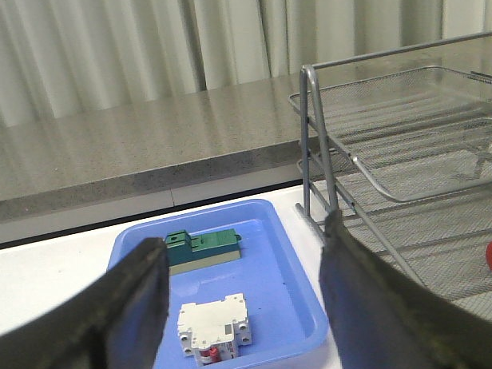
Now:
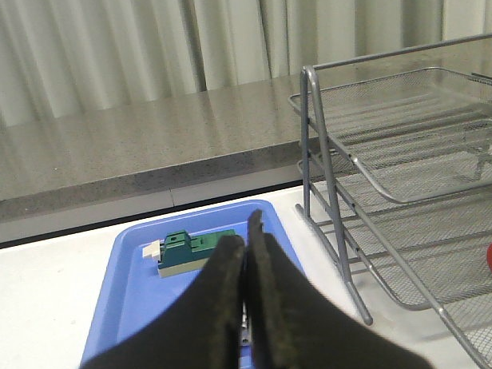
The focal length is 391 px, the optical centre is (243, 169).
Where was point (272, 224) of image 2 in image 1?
[272, 223]
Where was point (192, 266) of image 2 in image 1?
[191, 266]
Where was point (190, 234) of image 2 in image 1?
[190, 234]
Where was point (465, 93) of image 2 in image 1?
[464, 92]
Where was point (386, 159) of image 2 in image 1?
[385, 158]
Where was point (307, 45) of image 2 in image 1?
[306, 44]
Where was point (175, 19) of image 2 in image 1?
[174, 19]
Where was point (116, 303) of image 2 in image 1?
hidden
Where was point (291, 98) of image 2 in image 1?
[291, 97]
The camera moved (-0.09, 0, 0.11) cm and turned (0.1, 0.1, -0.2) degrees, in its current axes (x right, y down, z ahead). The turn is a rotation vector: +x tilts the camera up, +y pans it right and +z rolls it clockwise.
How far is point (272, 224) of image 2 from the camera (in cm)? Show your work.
Match in image 1: (272, 223)
Lens distortion: small
Corrected for the turn = (272, 223) rotated by (-0.1, -0.1, 0.2) degrees = (271, 224)
Parallax in x = 271 - 272 = -1 px, too small to triangulate
Depth ≈ 60.5 cm
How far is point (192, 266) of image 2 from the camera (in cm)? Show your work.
Match in image 1: (191, 266)
Lens distortion: small
Corrected for the turn = (191, 266) rotated by (-0.1, -0.1, 0.2) degrees = (190, 267)
Parallax in x = 190 - 192 = -2 px, too small to triangulate
Depth ≈ 56.9 cm
